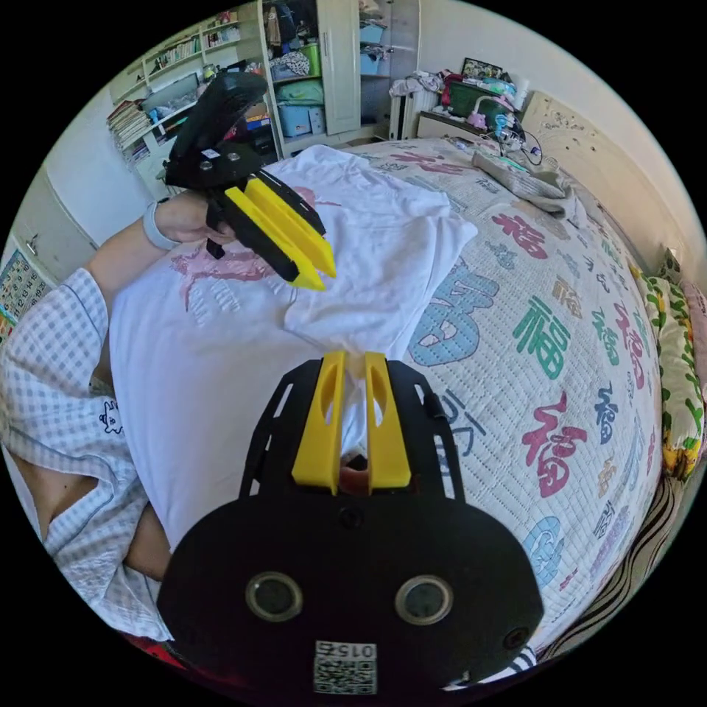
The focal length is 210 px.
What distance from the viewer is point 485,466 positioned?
149mm

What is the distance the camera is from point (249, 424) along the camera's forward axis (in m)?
0.17

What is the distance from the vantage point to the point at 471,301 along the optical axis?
0.21 metres

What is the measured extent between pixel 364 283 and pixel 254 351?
136mm

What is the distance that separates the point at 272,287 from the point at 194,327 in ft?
0.35

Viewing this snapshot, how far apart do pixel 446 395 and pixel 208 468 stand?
0.24 meters

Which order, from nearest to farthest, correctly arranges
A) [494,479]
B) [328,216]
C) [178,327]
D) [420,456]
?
[420,456] → [494,479] → [178,327] → [328,216]

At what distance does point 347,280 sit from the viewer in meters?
0.22

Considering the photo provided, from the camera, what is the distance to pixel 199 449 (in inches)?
6.36

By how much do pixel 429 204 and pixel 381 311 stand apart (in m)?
0.24

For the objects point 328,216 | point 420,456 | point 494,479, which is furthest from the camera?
point 328,216

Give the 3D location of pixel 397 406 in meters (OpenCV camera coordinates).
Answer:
(0.019, 0.020, 0.081)

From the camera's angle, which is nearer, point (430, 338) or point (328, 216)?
point (430, 338)

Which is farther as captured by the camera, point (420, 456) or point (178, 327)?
point (178, 327)

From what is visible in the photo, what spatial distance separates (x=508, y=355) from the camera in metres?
0.18

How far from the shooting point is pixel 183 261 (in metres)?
0.24

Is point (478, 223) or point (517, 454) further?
point (478, 223)

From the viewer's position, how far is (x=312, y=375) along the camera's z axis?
0.10m

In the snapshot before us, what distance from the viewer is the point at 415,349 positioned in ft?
0.62

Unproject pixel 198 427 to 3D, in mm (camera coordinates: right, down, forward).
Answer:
(-156, 73, 169)

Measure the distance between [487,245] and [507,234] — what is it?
0.07 meters

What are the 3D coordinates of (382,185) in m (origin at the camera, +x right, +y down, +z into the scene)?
(0.056, -0.305, 0.295)
